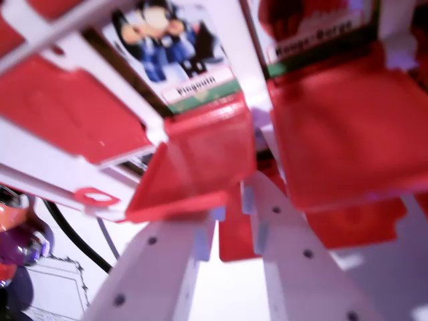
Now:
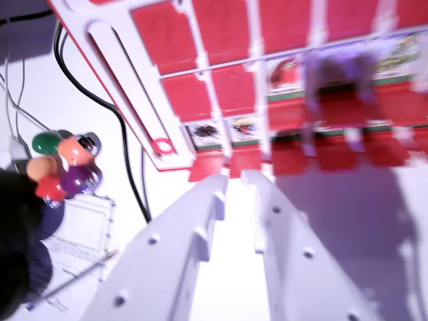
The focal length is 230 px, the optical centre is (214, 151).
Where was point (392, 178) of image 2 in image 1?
out of view
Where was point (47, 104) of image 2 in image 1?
out of view
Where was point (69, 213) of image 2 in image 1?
[36, 280]
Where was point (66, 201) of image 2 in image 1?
[27, 267]
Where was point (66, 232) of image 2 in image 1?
[42, 302]
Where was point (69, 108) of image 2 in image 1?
out of view
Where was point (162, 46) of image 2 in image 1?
out of view
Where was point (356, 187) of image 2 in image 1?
out of view
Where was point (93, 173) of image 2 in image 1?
[35, 233]
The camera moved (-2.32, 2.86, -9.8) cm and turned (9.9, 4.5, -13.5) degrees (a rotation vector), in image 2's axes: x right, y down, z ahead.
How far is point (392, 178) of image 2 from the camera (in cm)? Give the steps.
In image 1: out of view, so can't triangulate
Estimated depth ≈ 18.3 cm
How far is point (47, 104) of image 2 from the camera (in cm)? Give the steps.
In image 1: out of view, so can't triangulate
Estimated depth ≈ 25.7 cm
